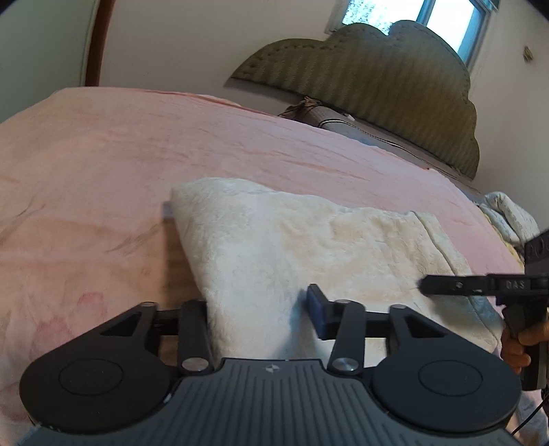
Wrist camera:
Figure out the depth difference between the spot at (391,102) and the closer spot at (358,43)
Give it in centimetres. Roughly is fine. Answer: 22 cm
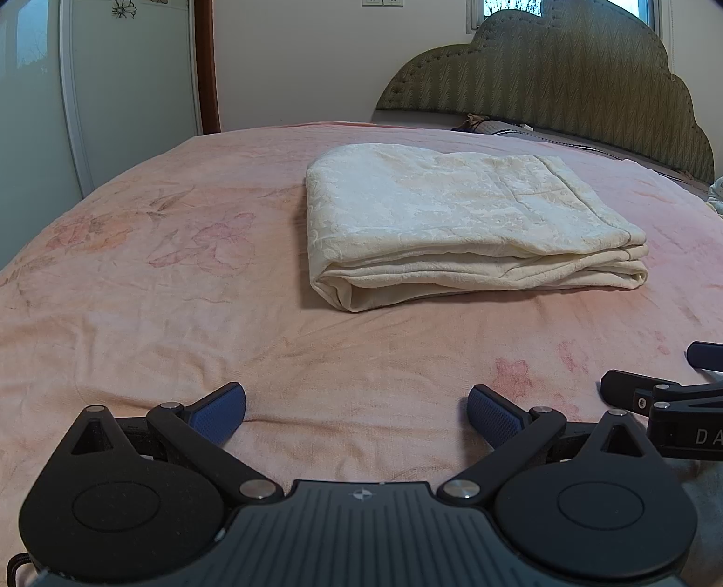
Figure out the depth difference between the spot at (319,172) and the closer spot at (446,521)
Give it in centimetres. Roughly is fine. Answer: 20 cm
